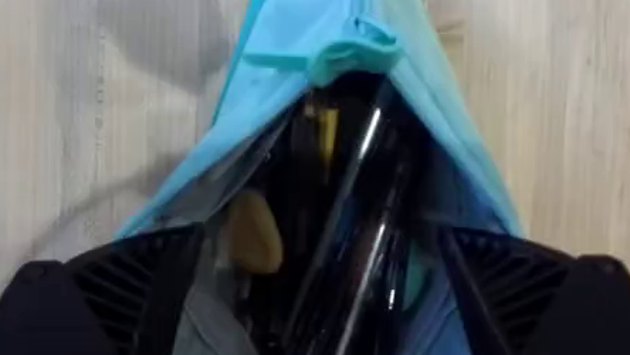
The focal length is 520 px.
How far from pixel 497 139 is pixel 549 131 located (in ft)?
0.10

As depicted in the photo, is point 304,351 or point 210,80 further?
point 210,80

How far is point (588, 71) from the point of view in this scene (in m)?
0.28

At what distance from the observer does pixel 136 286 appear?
0.458 feet

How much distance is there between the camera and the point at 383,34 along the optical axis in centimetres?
20.8

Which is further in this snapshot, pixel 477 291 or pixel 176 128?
pixel 176 128

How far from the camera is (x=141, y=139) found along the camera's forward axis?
26.3cm

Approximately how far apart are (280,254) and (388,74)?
3.74 inches

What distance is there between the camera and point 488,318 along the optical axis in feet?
0.43

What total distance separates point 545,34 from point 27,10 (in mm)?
265

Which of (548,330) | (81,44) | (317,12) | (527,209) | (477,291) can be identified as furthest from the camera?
(527,209)

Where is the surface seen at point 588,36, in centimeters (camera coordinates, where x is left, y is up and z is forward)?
(-14.8, 7.7, 28.3)

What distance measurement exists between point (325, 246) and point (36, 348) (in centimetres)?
14.4

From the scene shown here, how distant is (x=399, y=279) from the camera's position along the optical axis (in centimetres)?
23.6

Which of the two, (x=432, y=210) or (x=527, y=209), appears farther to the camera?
(x=527, y=209)

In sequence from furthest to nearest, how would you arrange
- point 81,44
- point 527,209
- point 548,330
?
point 527,209
point 81,44
point 548,330

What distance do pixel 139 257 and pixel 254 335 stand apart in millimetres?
115

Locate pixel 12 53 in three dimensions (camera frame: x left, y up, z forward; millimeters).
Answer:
(148, 61, 255)

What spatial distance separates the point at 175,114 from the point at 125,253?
0.13 m

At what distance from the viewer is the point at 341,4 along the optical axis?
215 mm

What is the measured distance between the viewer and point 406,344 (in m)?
0.22

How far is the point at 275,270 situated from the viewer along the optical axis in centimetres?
24.3

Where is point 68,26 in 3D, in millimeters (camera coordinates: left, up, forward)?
(121, 74, 257)
